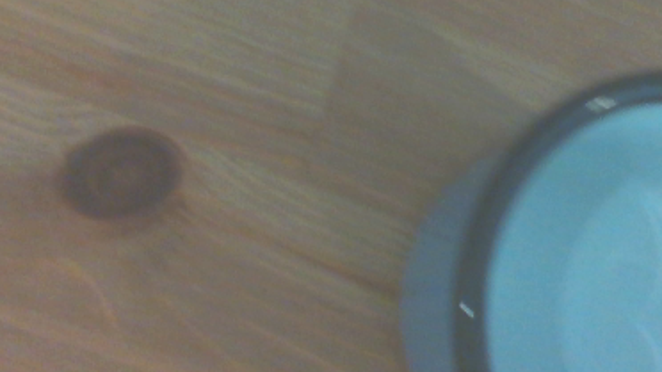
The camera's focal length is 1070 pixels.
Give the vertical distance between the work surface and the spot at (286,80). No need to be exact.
0 centimeters.
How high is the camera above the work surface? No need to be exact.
26 centimeters.
